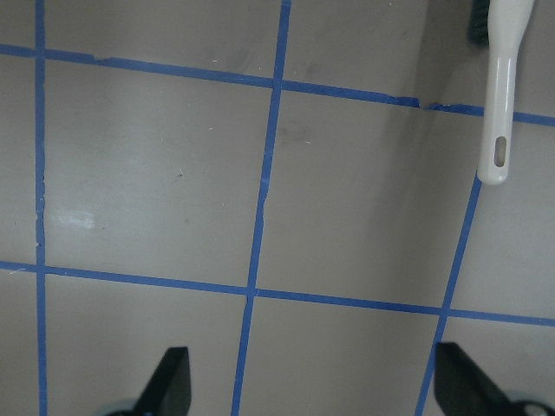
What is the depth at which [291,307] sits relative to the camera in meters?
0.489

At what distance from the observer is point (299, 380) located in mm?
516

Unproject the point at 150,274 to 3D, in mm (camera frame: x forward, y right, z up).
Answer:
(473, -151, -76)

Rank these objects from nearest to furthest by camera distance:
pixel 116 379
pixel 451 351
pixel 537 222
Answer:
pixel 451 351 → pixel 537 222 → pixel 116 379

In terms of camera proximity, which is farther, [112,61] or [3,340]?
[3,340]

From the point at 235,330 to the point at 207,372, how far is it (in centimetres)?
6.9

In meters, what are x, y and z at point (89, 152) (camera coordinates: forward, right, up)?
(0.436, -0.205, 0.061)

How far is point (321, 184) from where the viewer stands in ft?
1.479

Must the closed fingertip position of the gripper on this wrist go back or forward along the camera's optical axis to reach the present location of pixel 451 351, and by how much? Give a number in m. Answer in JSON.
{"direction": "back", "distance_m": 0.025}

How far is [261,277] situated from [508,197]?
30.0 centimetres

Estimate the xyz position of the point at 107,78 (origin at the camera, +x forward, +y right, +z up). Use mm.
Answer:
(417, -177, 136)

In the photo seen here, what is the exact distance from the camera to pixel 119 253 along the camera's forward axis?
46.6 cm

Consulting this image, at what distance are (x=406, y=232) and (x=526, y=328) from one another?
0.209 m

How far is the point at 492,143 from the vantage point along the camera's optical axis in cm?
35.6

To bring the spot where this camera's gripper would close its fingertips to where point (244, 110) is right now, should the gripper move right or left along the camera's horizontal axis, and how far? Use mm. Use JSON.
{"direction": "left", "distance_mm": 48}

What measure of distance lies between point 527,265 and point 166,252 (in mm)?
430

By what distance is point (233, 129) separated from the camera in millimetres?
433

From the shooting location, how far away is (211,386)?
515mm

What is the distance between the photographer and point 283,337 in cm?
49.9

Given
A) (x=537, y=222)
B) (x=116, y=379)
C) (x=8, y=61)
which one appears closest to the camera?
(x=8, y=61)

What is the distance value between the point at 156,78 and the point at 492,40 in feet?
1.070

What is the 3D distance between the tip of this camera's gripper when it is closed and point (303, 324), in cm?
34.6

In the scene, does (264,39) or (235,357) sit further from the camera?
(235,357)

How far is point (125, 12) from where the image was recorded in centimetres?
40.1

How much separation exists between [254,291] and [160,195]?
0.157 metres

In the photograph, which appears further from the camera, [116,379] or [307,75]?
[116,379]

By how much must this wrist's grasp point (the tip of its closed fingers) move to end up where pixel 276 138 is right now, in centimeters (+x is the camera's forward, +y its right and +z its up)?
(27.6, -1.5, 13.5)
